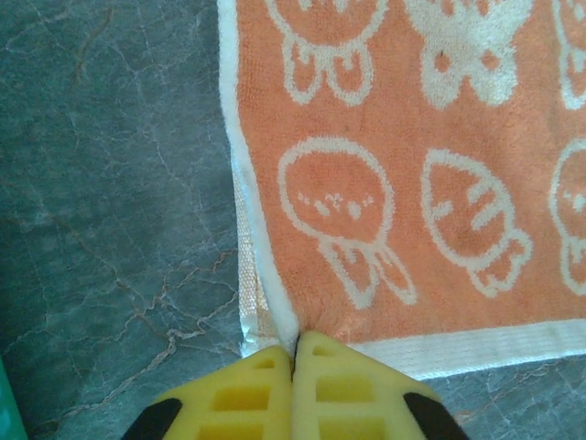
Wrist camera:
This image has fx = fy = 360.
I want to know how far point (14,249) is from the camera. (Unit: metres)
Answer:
0.130 metres.
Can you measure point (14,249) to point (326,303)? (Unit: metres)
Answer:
0.115 metres.
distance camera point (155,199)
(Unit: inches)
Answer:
5.4 inches.
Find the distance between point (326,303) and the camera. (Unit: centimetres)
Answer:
12.0 centimetres.
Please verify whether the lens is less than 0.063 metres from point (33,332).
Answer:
No.
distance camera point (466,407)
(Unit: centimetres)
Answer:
15.9 centimetres.
